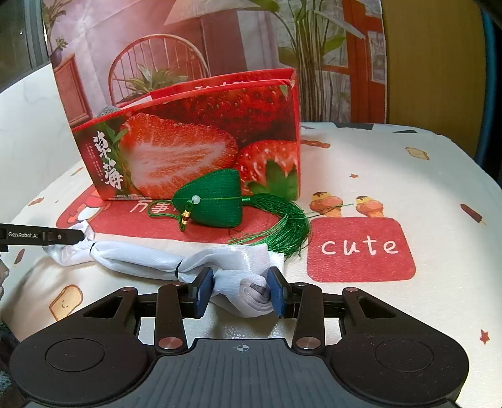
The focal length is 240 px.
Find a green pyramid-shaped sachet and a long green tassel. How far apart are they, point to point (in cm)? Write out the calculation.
Green pyramid-shaped sachet: pixel (213, 204), depth: about 22.3 cm
Long green tassel: pixel (282, 226), depth: about 22.3 cm
Gap across the image: about 6.9 cm
Depth gap = 22.3 - 22.3 = 0.0 cm
Distance = sqrt(gap across the image^2 + depth gap^2) = sqrt(6.9^2 + 0.0^2) = 6.9 cm
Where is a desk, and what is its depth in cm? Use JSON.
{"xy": [392, 175], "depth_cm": 27.0}
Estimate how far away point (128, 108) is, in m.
0.226
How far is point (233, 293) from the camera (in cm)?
11.9
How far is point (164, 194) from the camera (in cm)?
29.9
